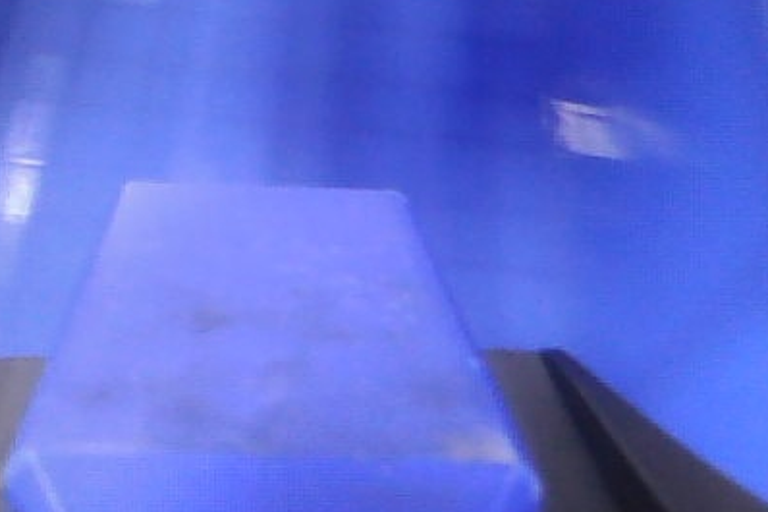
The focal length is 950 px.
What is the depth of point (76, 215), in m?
0.398
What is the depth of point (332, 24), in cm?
46.2
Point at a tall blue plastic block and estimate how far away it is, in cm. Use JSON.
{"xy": [267, 460], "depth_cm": 7.1}
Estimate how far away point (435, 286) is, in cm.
9.9
